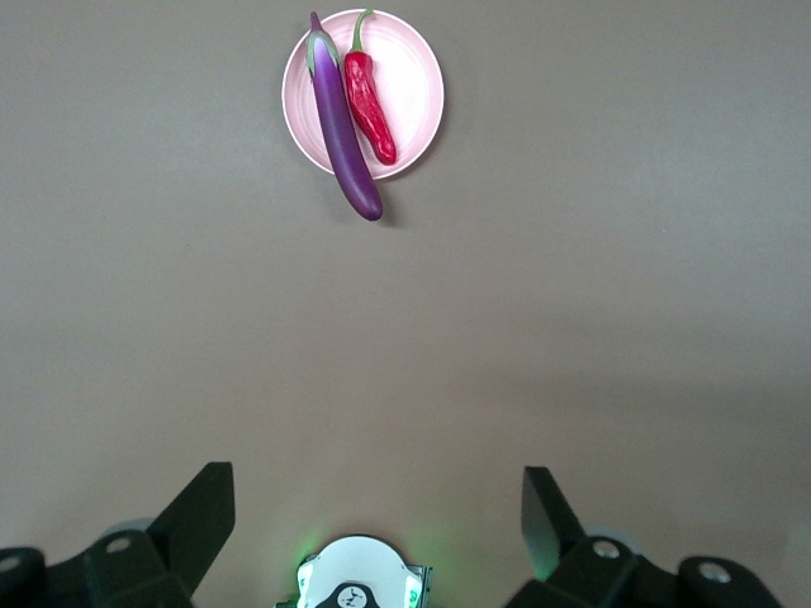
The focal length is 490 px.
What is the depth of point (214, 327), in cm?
68.2
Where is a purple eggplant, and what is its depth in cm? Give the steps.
Location: (356, 183)
Opposite edges: (310, 27), (366, 218)
Span in pixels = √((366 - 310)² + (218 - 27)²) = 199 px
Physical span ≈ 23.0 cm
Depth = focal length × physical span / span in pixels = 490 × 23.0 / 199 = 56.6 cm
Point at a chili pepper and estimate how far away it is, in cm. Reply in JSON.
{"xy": [361, 91], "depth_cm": 57.9}
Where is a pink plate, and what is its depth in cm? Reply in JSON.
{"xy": [407, 69], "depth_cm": 60.4}
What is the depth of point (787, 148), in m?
0.612
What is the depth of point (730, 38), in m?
0.592
